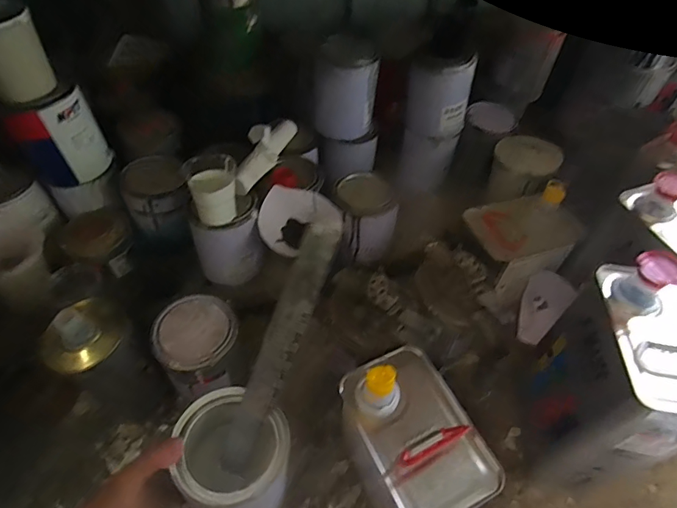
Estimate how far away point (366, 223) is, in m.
0.667
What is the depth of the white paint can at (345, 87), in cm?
74.2
